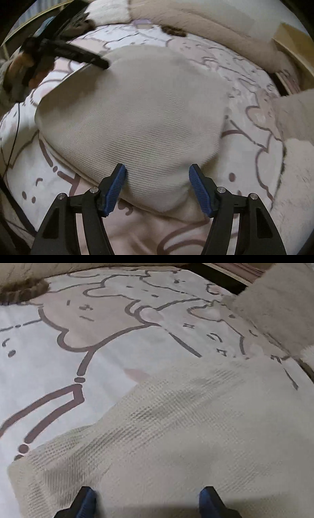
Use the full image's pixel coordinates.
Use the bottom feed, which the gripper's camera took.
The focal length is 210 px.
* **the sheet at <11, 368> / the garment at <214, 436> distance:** 30.5cm.
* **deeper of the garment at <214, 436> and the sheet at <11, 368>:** The sheet.
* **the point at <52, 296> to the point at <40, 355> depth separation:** 16.5cm.
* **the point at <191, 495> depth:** 12.8cm.
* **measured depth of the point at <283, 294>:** 57.5cm.
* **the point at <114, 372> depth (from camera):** 31.1cm.
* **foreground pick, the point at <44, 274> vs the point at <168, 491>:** The point at <168, 491>.
